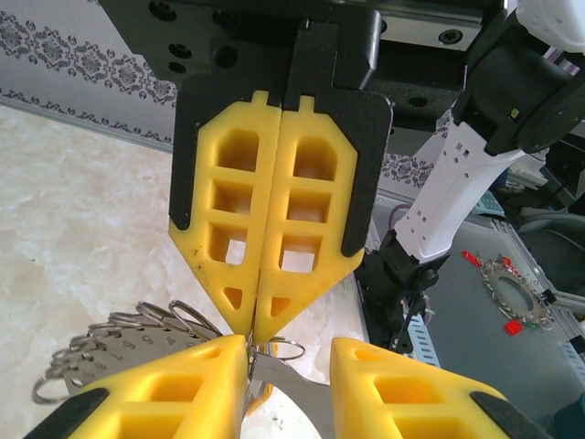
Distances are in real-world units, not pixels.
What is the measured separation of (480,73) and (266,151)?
1.035 feet

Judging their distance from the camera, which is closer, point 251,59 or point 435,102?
point 251,59

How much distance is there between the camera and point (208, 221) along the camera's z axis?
3.59 inches

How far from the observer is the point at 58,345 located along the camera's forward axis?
1.204 feet

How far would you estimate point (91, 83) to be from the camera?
0.639 meters

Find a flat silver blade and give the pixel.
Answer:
(288, 389)

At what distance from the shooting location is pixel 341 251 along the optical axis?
0.297 ft

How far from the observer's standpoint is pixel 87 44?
0.594 meters

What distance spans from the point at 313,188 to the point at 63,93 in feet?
2.404

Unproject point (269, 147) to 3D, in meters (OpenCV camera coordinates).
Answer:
(-0.004, -0.018, 0.087)

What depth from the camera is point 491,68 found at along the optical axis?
0.312 meters

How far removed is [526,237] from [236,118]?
1307mm

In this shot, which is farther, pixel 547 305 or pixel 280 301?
pixel 547 305

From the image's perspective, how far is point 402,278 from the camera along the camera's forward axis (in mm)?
506

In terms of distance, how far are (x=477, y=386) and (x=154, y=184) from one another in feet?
1.890

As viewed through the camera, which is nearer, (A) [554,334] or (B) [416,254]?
(B) [416,254]

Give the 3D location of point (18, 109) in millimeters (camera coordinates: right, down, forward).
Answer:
(-443, -187, 588)

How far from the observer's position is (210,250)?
3.69 inches
